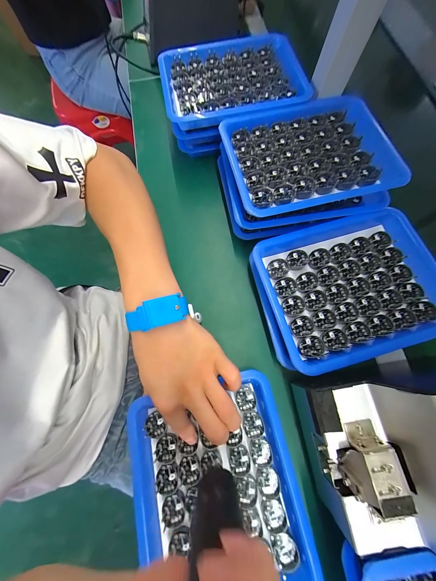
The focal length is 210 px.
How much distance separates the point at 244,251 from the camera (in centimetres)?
31.7

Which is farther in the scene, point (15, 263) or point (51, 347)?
point (51, 347)

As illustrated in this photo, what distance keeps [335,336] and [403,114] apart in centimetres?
150.0

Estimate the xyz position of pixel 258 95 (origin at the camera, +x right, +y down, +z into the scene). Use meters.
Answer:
(0.062, -0.302, 0.321)

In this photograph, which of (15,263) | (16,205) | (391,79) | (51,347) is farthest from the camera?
(391,79)

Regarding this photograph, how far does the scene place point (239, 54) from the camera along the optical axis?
352 mm

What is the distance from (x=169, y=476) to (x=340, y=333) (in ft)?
0.855

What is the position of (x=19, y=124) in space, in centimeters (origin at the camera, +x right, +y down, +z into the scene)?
(-19.4, -16.3, 20.4)

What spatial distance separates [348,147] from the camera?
0.293m

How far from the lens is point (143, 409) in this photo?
0.826ft

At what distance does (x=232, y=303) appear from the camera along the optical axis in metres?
0.313

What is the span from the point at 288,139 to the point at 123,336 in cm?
42.5

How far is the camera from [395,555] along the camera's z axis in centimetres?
16.4

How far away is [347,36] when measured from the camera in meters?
0.306

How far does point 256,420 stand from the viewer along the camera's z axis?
0.838 feet

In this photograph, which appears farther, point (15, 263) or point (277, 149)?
point (277, 149)

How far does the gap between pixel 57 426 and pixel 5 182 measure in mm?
319

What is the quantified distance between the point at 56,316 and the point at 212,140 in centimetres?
36.5

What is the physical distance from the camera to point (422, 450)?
0.170 m

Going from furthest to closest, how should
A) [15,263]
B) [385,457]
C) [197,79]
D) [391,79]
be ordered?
[391,79] → [197,79] → [15,263] → [385,457]

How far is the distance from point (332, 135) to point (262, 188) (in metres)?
0.132

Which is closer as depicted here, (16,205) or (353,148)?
(16,205)

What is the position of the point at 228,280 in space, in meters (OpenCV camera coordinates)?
(0.017, -0.017, 0.334)
